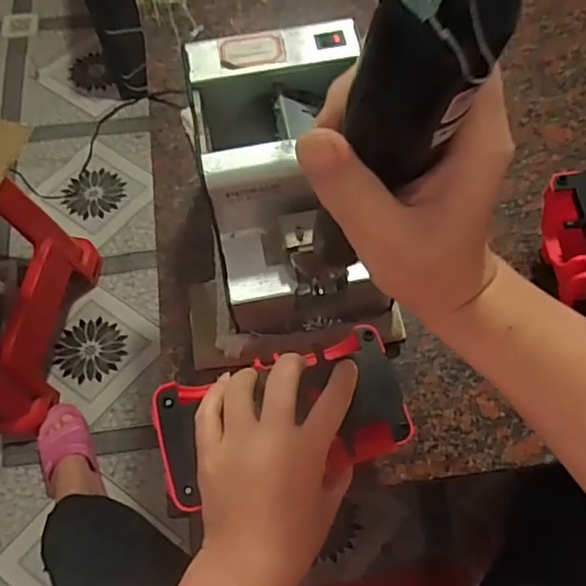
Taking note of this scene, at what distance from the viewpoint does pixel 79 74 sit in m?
1.58

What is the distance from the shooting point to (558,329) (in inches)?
10.25

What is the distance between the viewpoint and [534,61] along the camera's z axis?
1.934ft

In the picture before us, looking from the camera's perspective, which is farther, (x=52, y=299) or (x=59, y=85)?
(x=59, y=85)

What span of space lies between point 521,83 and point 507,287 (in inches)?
15.96

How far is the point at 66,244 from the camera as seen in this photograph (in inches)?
46.01

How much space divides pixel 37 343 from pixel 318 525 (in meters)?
0.87

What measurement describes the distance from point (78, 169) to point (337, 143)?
1376 millimetres

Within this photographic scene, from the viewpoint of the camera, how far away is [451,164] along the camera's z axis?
0.691ft

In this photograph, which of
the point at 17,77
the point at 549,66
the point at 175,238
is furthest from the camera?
the point at 17,77

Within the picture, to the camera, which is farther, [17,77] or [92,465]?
[17,77]

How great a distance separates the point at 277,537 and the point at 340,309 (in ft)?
0.61

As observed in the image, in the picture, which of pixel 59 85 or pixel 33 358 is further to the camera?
pixel 59 85

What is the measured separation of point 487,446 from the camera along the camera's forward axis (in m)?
0.44

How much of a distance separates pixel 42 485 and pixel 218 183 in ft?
3.19

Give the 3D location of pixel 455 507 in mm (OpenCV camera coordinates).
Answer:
(296, 392, 1071)

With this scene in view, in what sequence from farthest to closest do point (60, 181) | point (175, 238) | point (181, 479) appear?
point (60, 181)
point (175, 238)
point (181, 479)

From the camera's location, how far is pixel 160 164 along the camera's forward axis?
21.93 inches

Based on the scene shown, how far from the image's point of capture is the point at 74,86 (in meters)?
1.55

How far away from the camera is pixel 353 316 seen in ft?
1.51

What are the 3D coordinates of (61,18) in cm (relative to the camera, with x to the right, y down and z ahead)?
(-67.1, -79.4, 169.3)

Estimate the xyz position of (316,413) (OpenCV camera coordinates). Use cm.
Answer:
(1.4, 6.9, 33.9)

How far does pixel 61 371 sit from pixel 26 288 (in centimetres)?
24.0
